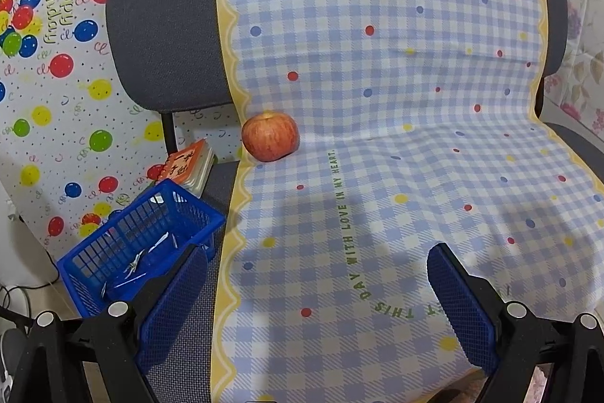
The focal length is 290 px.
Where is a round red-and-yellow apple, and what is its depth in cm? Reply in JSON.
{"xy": [270, 142], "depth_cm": 39.9}
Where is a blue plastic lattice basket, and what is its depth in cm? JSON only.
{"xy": [142, 244], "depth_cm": 28.7}
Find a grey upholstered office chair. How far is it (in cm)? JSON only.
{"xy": [161, 34], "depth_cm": 34.7}
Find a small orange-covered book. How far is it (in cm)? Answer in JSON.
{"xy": [187, 165], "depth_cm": 38.3}
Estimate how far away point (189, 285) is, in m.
0.09
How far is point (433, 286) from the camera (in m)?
0.10
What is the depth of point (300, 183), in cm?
37.9
